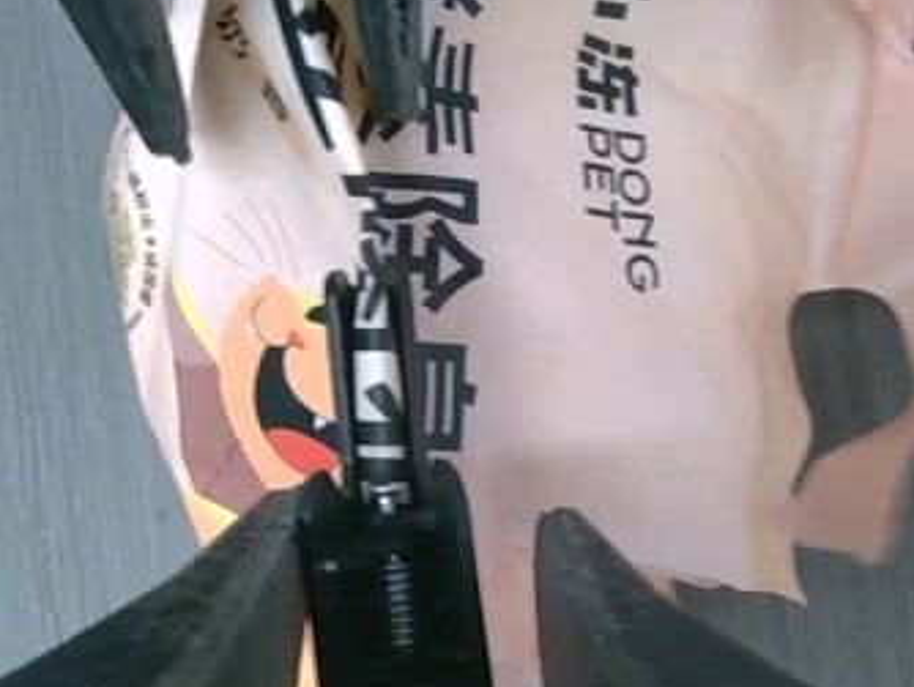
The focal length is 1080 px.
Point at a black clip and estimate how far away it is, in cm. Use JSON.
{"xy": [389, 570], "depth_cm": 14.0}
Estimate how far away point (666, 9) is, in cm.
19.6
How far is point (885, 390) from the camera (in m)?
0.29
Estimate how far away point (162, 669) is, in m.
0.09
